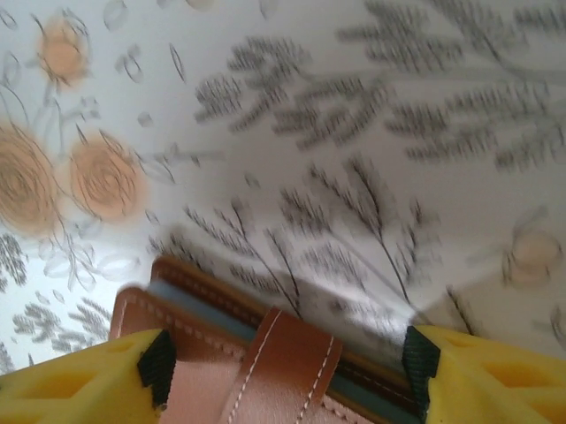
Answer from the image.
Operator: In the wrist camera image, what side-to-side and up-down translation aligns the tool tip with the card holder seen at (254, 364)?
Robot: left by 0.009m; down by 0.000m
Operator: my fingertips and the tan strap: how far apart?
Robot: 0.008m
Operator: Need depth of the card holder from the camera.
[A] 0.087m
[B] 0.032m
[C] 0.144m
[D] 0.052m
Robot: A
